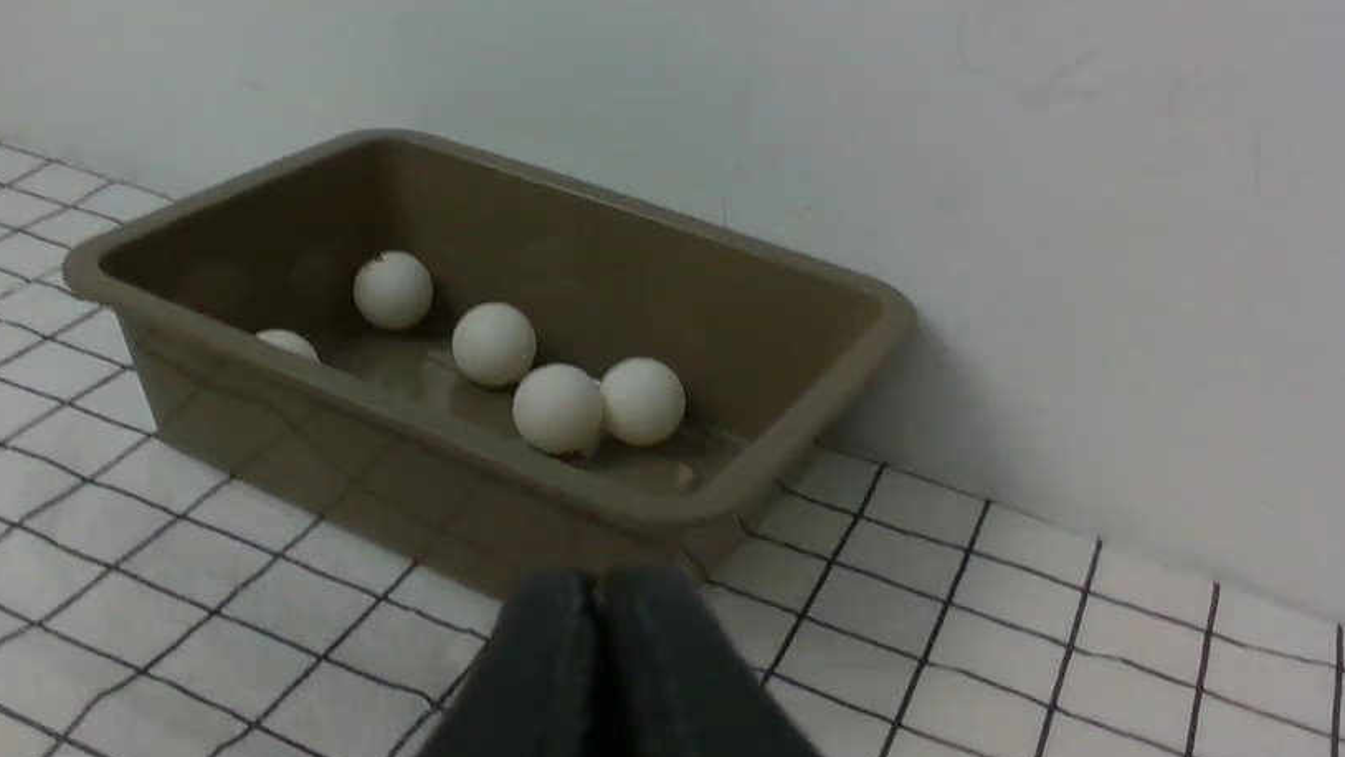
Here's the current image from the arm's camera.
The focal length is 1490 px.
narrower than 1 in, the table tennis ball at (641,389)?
No
